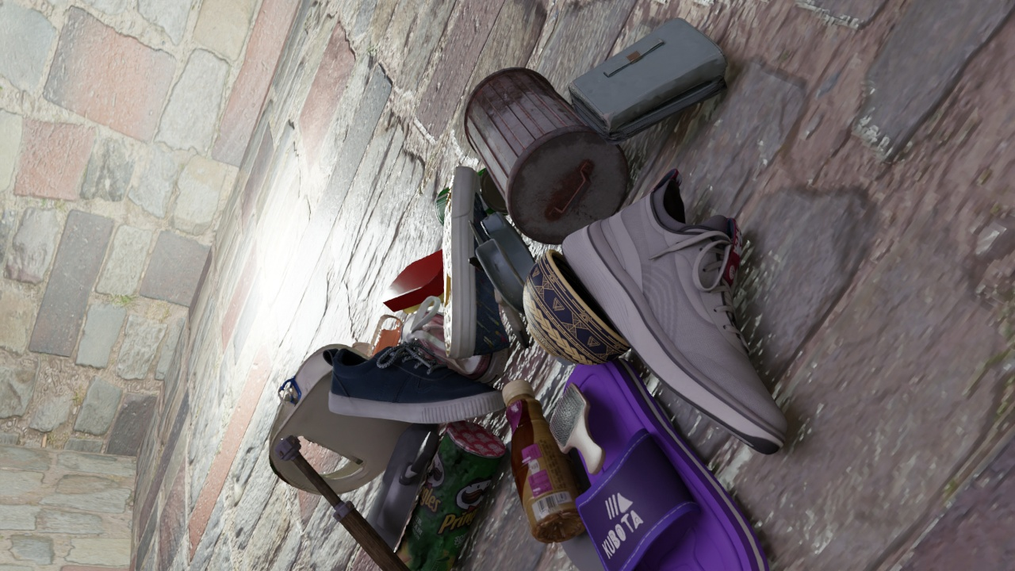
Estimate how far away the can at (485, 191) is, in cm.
96.0
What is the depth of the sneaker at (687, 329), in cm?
58.7
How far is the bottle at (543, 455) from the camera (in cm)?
71.1
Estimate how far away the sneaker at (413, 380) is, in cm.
85.9
